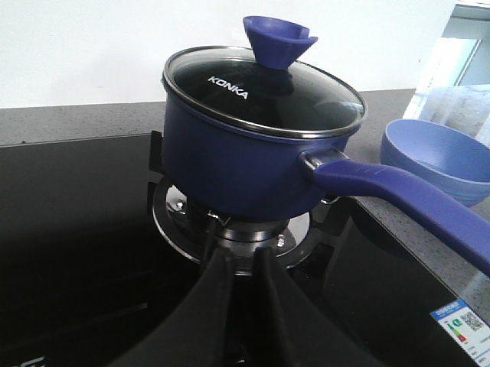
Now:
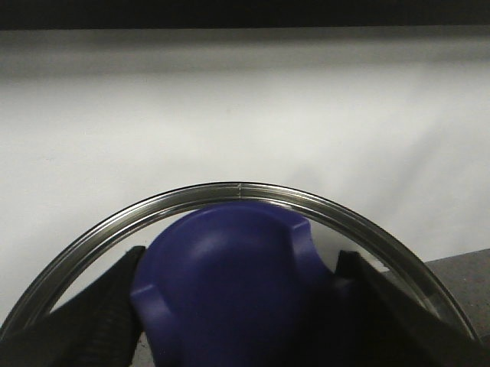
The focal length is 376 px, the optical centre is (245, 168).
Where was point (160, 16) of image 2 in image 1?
out of view
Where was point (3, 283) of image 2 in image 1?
out of view
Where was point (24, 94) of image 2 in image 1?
out of view
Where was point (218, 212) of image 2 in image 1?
moved
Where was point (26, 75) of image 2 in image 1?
out of view
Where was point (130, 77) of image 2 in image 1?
out of view
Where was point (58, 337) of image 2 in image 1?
on the gripper
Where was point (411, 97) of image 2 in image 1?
out of view
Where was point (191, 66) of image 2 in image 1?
out of view
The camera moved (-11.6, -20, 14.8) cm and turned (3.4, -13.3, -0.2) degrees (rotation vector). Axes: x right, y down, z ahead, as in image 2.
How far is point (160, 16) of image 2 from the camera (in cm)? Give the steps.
Same point in image 1: out of view, so can't triangulate
Estimated depth ≈ 16.7 cm
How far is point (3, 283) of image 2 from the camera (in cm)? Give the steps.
Same point in image 1: out of view, so can't triangulate
Estimated depth ≈ 30.9 cm
